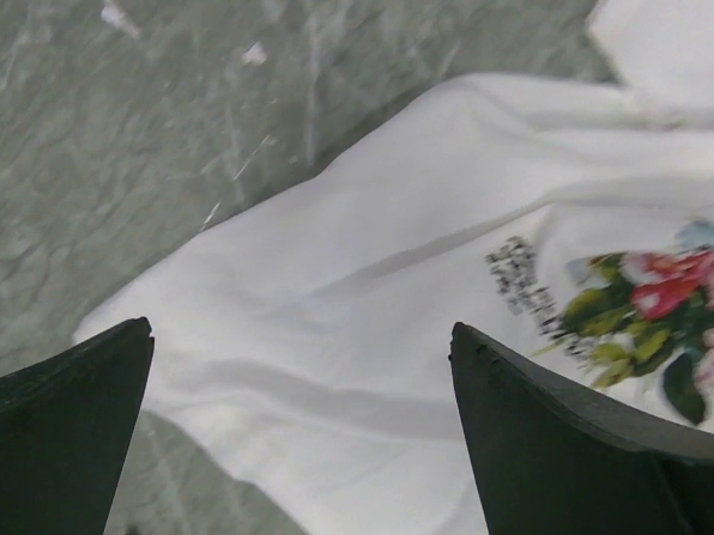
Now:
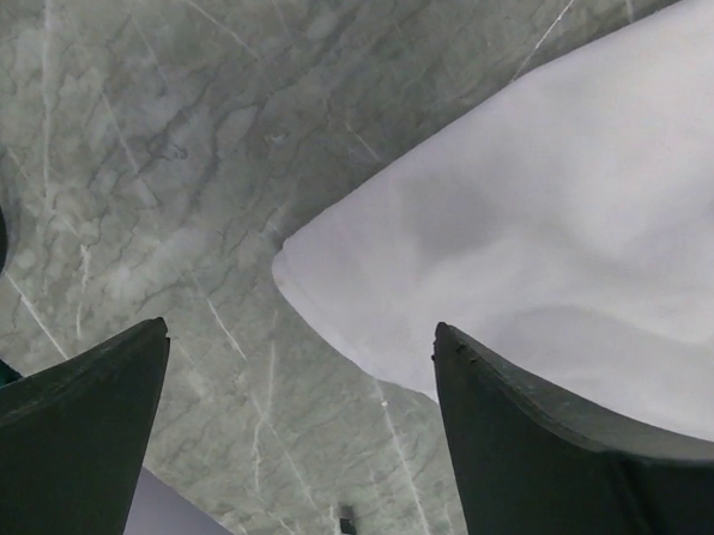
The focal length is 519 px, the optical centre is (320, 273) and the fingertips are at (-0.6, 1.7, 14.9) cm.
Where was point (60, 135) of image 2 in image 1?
out of view
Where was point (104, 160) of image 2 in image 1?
out of view
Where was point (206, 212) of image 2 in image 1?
[41, 302]
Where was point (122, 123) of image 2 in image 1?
out of view
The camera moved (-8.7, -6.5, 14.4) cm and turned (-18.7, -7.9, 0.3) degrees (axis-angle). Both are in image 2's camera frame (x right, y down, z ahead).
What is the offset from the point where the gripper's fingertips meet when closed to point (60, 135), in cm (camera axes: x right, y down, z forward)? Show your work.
In image 1: out of view, so can't triangulate
Estimated depth ≈ 17.3 cm
Right of the camera = (x - centre x) × depth / focal length = (60 - 320) × 17.3 / 519 = -8.7 cm
Down from the camera = (y - centre y) × depth / focal length = (135 - 273) × 17.3 / 519 = -4.6 cm
From the fingertips = (right, down, depth) - fingertips = (-8.7, -4.6, 17.3) - (-0.6, 1.7, 14.9) = (-8.1, -6.3, 2.4) cm
Would closing now pinch that exact spot? no
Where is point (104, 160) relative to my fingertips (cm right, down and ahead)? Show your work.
In image 1: out of view, so can't triangulate
Estimated depth ≈ 17.6 cm
Right of the camera = (x - centre x) × depth / focal length = (104 - 320) × 17.6 / 519 = -7.3 cm
Down from the camera = (y - centre y) × depth / focal length = (160 - 273) × 17.6 / 519 = -3.8 cm
From the fingertips = (right, down, depth) - fingertips = (-7.3, -3.8, 17.6) - (-0.6, 1.7, 14.9) = (-6.7, -5.5, 2.7) cm
Would closing now pinch that exact spot? no
